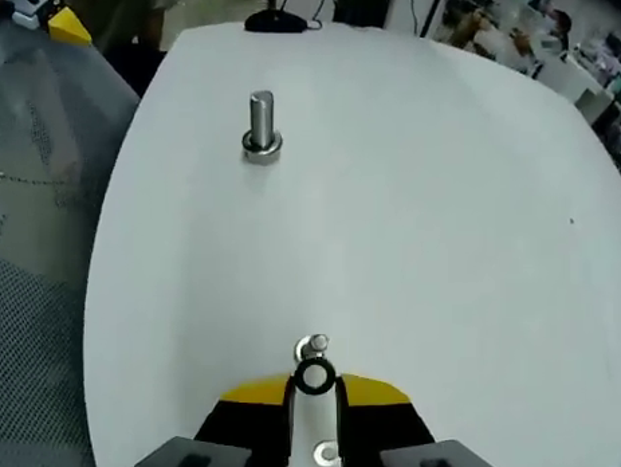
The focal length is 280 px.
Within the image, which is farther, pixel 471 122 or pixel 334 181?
pixel 471 122

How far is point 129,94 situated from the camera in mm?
291

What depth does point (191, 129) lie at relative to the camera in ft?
0.932

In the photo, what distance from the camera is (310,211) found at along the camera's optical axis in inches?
9.83

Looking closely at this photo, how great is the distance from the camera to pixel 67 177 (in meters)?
0.216

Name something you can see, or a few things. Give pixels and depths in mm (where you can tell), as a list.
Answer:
- washer (315, 377)
- larger bolt (262, 124): 227 mm

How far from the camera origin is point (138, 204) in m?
0.231

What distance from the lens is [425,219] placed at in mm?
264

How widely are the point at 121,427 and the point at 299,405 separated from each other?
0.141 metres

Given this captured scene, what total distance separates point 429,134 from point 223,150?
257mm

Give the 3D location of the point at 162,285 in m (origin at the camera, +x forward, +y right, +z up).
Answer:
(0.200, -0.117, -0.040)

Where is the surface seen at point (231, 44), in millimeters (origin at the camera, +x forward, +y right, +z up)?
(400, -134, 331)

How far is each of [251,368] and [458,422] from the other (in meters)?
0.178

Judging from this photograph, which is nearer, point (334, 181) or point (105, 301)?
point (105, 301)

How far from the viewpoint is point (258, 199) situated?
249 mm

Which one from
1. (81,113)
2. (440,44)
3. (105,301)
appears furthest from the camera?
(440,44)

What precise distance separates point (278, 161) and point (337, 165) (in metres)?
0.059

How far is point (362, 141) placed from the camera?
0.304 meters
